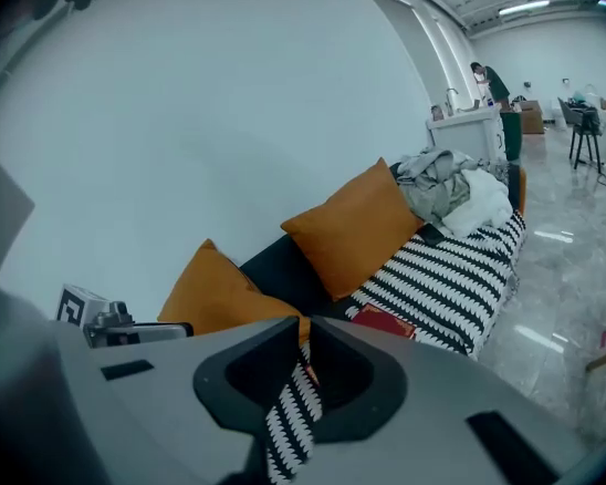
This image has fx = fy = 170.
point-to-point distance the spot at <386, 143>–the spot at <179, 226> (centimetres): 113.4
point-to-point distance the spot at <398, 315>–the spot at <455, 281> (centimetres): 21.9
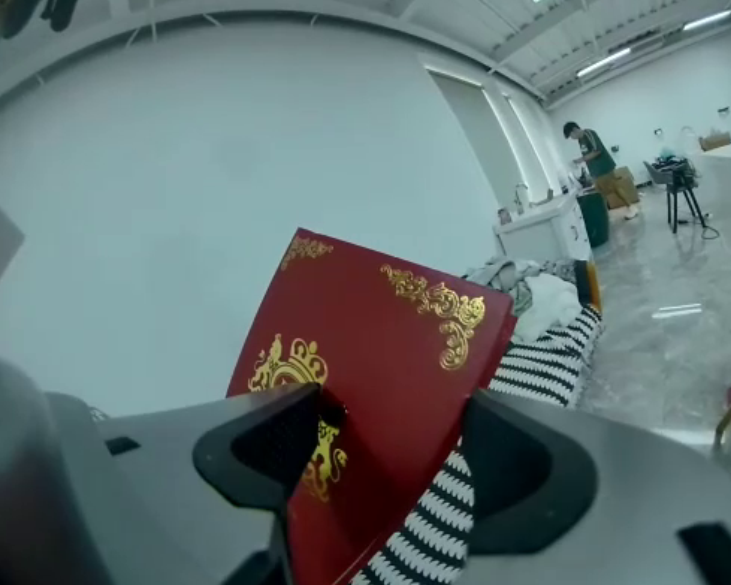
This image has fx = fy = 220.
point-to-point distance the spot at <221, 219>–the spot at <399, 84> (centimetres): 153.6
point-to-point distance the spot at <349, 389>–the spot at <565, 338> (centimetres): 98.5
